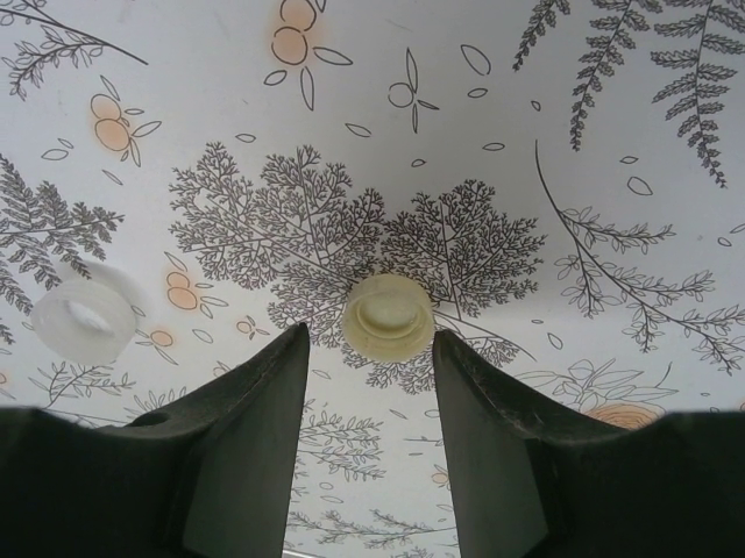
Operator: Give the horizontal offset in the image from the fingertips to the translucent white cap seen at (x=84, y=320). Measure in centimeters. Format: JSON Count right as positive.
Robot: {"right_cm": -10.7}
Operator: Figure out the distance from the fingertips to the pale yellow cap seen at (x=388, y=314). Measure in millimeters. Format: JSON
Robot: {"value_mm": 11}
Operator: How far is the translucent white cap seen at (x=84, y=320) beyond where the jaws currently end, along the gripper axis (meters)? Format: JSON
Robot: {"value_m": 0.015}
